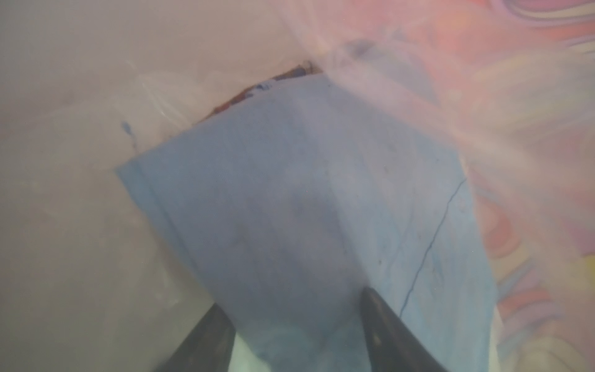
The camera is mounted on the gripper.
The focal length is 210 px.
Depth-wise, of point 363,334 and point 190,344, the nearer is point 190,344.
The straight-line distance between point 123,310 and point 144,276 is 0.5 inches.
The camera depth at point 123,310 is 3.5 inches.
The distance between the camera and point 387,299 comes out to 4.2 inches.
Taking depth into account, point 136,148 and point 190,344 are 3.4 inches apart.
